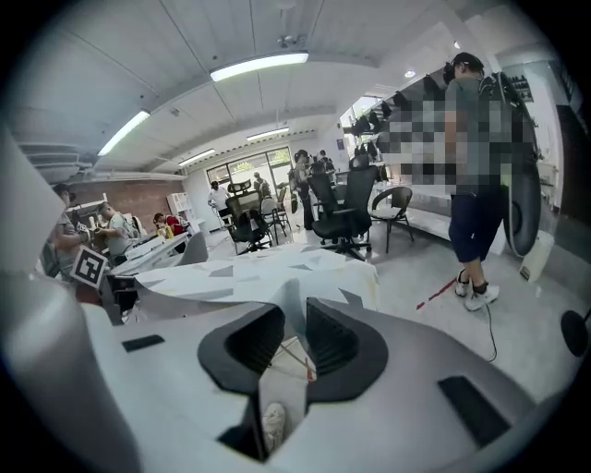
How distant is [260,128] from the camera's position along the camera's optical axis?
3.329 meters

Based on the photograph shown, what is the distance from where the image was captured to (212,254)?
2841 millimetres

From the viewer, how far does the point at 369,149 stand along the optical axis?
6.035ft

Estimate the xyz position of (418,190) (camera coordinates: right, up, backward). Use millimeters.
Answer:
(1463, 471, -1289)

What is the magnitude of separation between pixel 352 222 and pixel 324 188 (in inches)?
25.75

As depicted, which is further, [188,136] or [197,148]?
[197,148]

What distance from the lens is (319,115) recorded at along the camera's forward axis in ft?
9.957

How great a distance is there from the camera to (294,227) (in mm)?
3192

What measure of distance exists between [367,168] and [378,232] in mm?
1130

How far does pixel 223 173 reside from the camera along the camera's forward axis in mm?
4415

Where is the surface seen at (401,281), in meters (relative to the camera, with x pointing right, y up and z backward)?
(0.962, -0.457, -1.038)

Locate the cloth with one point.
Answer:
(269, 276)

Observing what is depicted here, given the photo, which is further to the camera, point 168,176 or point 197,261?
point 168,176

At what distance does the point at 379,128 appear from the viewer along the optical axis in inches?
64.58

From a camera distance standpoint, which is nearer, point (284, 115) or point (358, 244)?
point (358, 244)

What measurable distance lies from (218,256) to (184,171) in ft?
13.029

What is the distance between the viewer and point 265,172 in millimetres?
4554

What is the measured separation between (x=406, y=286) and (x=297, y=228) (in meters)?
2.341
